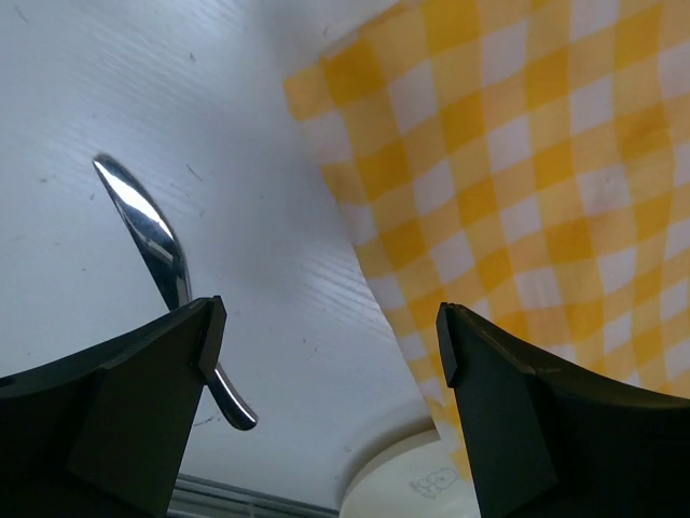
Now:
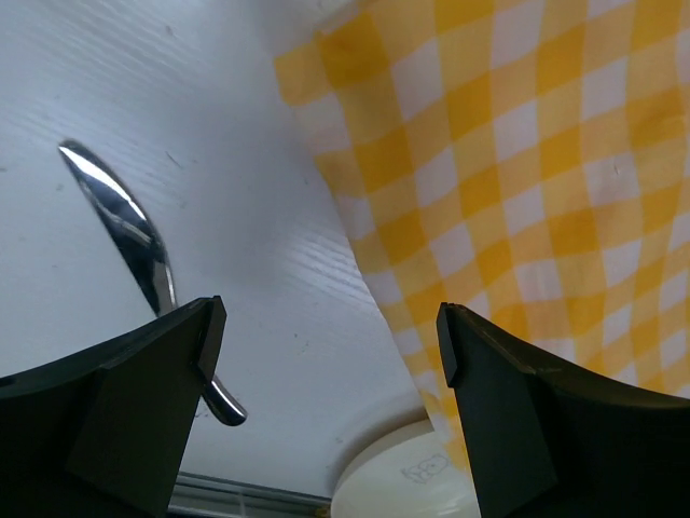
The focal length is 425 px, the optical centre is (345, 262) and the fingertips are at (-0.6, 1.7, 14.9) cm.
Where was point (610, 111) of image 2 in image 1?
[600, 125]
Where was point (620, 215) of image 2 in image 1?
[613, 223]
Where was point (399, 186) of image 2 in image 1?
[398, 195]
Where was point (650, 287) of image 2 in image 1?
[650, 295]
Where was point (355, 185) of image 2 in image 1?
[357, 193]
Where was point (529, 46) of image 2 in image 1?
[518, 66]
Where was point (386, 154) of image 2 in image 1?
[386, 165]
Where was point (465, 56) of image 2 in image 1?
[456, 76]
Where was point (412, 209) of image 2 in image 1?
[412, 218]
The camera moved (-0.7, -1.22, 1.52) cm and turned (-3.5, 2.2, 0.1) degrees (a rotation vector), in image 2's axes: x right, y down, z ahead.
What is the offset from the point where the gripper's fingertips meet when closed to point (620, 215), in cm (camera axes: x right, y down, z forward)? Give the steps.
Match in image 1: (613, 223)
Lens distortion: small
Without the rotation = (613, 223) rotated by (3.5, -2.2, -0.1) degrees = (593, 197)
Parallax in x = 593 - 620 = -27 px
Pixels from centre = 593 - 345 = 248 px
Depth = (focal length * move right - pixels from centre * move ahead) / parallax = (425 * (-0.7) - 248 * 1.52) / (-27) = (-297.5 - 376.96) / (-27) = -674.46 / (-27) = 25.0 cm
Right of the camera ≈ 16.4 cm
Down from the camera ≈ -2.8 cm
From the fingertips = (right, down, depth) - fingertips = (16.4, -2.8, 25.0) - (-0.6, 1.7, 14.9) = (17.0, -4.5, 10.1) cm
Would the fingertips close on that exact spot? no
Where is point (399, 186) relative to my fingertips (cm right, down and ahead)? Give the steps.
Match in image 1: (398, 195)
Lens distortion: small
Without the rotation = (398, 195) rotated by (3.5, -2.2, -0.1) degrees = (382, 168)
Parallax in y = 168 - 186 = -18 px
Pixels from centre = 168 - 262 = -94 px
Depth = (focal length * move down - pixels from centre * move ahead) / parallax = (425 * (-1.22) - (-94) * 1.52) / (-18) = (-518.5 - (-142.88)) / (-18) = -375.62 / (-18) = 20.9 cm
Right of the camera = (x - centre x) * depth / focal length = (399 - 345) * 20.9 / 425 = 2.7 cm
Down from the camera = (y - centre y) * depth / focal length = (186 - 262) * 20.9 / 425 = -3.7 cm
From the fingertips = (right, down, depth) - fingertips = (2.7, -3.7, 20.9) - (-0.6, 1.7, 14.9) = (3.3, -5.4, 6.0) cm
Would the fingertips close on that exact spot? no
